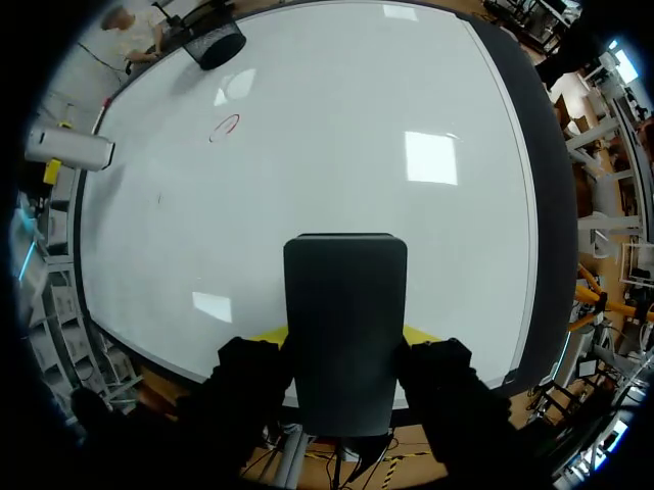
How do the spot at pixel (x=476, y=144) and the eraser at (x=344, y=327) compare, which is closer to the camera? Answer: the eraser at (x=344, y=327)
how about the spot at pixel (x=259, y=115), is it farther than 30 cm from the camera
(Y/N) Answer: N
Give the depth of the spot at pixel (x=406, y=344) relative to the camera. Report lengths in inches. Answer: 3.2 in
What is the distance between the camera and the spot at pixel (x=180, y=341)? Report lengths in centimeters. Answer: 19.9 cm
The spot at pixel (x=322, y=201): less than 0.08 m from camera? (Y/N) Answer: N
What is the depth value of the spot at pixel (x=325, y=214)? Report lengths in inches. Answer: 7.2 in
